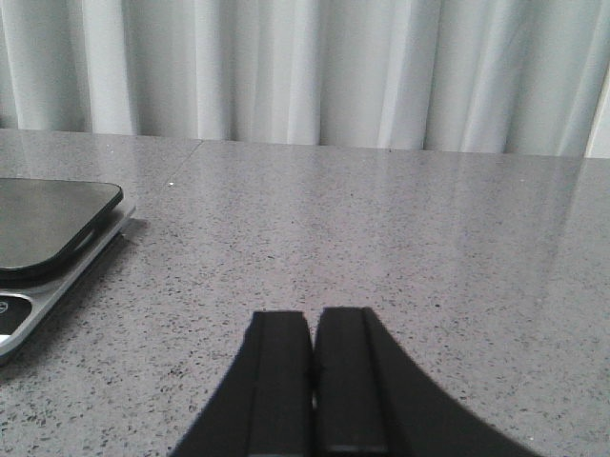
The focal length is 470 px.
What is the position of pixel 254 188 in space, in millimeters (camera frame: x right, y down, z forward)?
(-51, -31, 506)

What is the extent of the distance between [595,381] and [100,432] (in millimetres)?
250

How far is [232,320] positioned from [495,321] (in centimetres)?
16.6

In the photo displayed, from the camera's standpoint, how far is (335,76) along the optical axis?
0.69 meters

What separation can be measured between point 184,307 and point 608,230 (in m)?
0.39

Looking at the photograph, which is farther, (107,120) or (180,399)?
(107,120)

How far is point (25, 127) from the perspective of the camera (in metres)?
0.69

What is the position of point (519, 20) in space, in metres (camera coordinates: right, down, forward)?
(0.294, -0.266, 0.640)

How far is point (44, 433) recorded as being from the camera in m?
0.20

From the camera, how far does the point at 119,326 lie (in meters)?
0.28

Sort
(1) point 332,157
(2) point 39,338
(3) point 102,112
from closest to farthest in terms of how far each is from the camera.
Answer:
1. (2) point 39,338
2. (1) point 332,157
3. (3) point 102,112

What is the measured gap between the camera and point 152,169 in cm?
54.5

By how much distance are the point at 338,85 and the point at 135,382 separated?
0.56 metres

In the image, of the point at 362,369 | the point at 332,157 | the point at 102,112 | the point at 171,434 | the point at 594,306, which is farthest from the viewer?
the point at 102,112

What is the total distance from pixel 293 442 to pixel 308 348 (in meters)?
0.03

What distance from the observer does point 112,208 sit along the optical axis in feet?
1.17

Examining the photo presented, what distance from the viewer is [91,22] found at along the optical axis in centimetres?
63.8

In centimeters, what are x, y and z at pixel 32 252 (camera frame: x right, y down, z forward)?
(-15.8, 2.1, 27.9)

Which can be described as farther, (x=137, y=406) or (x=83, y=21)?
(x=83, y=21)

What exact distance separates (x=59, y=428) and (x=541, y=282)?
1.050 ft

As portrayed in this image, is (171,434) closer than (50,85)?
Yes

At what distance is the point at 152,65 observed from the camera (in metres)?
0.68

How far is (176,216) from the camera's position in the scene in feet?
1.40
